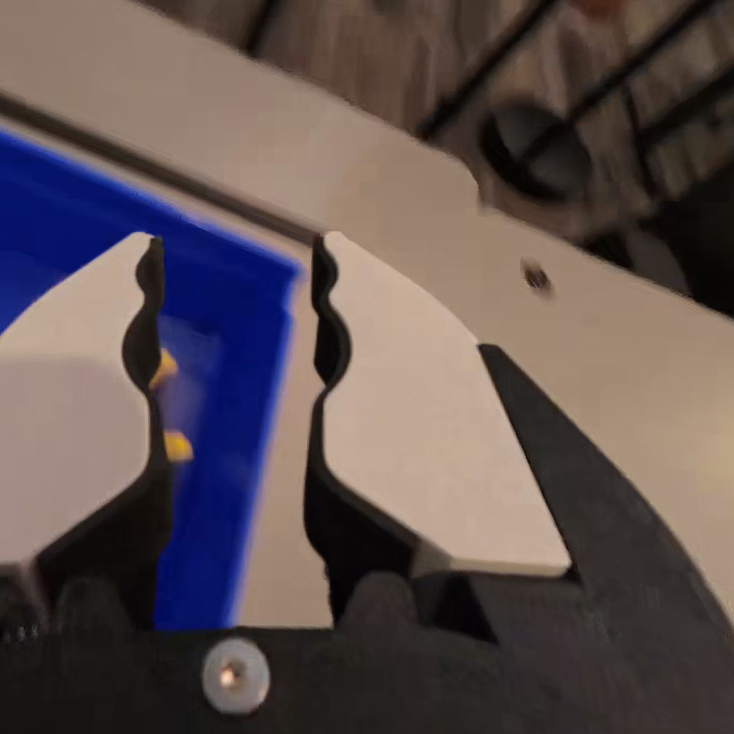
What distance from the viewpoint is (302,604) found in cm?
36.9

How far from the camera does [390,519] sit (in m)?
0.07

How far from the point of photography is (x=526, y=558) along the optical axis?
0.07 meters

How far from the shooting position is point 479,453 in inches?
3.29

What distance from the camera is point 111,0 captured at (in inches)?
16.83

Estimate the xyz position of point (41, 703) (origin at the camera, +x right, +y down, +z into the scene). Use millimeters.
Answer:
(-28, 28, 49)

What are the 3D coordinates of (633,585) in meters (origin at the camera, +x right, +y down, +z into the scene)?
(0.026, 0.022, 0.073)

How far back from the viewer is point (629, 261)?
85.6cm

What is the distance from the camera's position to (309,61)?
158.7cm

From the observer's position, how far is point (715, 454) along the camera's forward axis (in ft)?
2.21
